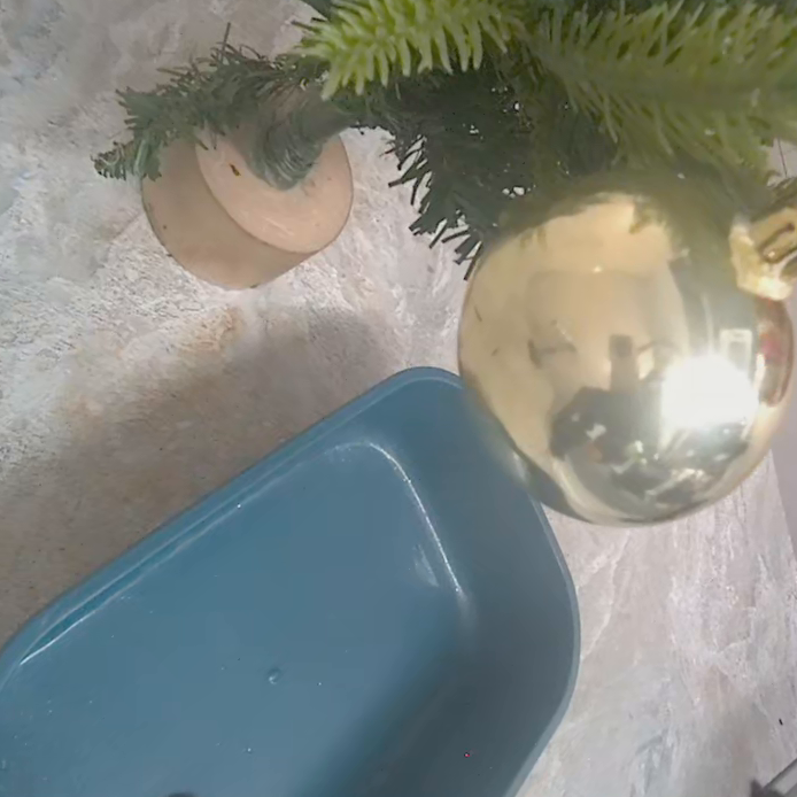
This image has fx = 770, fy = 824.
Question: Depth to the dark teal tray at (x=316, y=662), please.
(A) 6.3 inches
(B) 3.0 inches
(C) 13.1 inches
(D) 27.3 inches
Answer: (C)

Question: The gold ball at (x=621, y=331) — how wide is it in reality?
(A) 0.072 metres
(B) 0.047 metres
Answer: (B)

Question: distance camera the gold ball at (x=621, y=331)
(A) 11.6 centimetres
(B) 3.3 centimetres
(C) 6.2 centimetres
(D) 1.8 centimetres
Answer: (A)

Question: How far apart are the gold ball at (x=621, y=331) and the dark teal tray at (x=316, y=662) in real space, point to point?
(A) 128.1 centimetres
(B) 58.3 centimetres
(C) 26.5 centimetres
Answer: (C)

